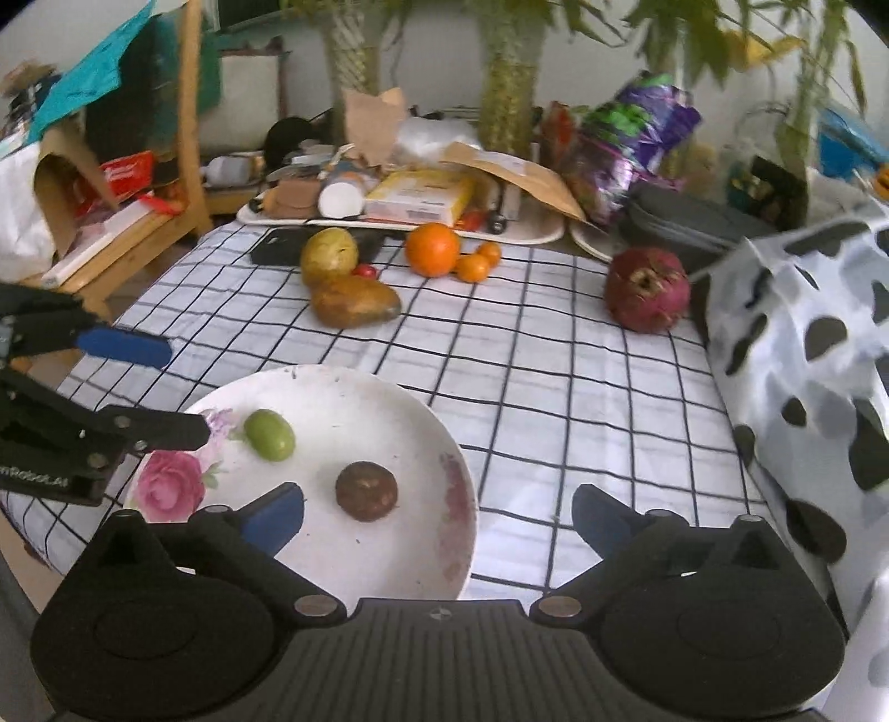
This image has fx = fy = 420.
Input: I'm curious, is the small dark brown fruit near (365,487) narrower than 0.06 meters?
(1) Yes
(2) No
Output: 1
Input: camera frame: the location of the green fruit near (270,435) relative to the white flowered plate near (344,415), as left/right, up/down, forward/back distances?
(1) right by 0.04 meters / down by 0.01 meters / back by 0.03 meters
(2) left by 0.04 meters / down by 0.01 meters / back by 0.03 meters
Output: 2
